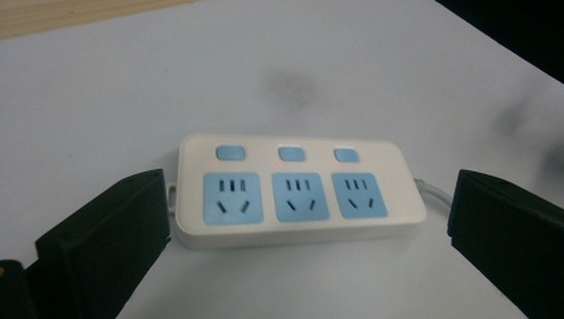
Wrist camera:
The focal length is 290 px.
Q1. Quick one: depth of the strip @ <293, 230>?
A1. 172 millimeters

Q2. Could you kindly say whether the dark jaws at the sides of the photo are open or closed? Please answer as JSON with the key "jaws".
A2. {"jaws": "open"}

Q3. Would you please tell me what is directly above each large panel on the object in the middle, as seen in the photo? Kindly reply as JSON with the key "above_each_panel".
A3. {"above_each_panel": "a small light blue switch"}

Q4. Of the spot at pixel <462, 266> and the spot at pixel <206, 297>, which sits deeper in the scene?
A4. the spot at pixel <462, 266>

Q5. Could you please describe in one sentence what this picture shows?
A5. A white power strip with three light blue sockets and three light blue switches lies on a pale surface, between two dark gripper jaws.

